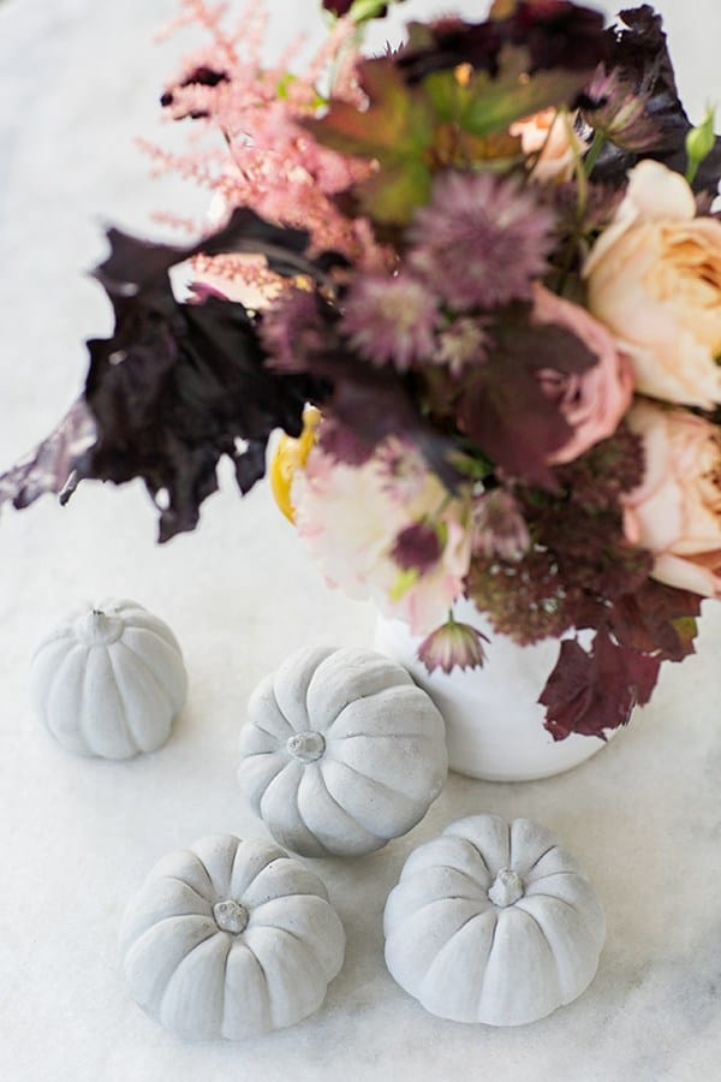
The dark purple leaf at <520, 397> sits 26.7 inches from the camera.
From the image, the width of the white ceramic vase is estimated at 3.9 inches.
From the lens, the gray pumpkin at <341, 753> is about 33.4 inches away.
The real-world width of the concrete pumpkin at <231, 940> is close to 3.2 inches.
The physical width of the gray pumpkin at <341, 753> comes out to 3.2 inches.
